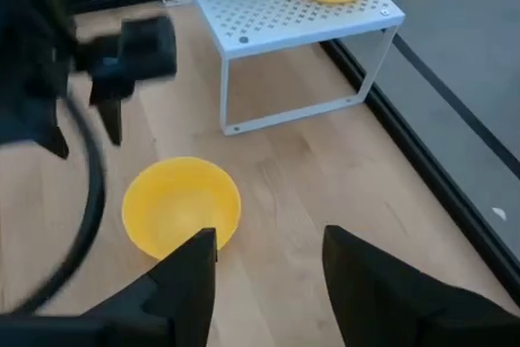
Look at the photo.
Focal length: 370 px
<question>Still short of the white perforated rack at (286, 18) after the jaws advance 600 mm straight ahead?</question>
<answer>no</answer>
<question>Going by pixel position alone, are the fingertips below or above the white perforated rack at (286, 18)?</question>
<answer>below</answer>
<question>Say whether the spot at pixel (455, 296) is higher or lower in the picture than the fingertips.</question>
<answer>lower</answer>
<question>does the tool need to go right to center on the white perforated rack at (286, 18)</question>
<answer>yes</answer>
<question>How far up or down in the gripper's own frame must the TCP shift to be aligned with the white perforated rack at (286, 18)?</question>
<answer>80 mm up</answer>
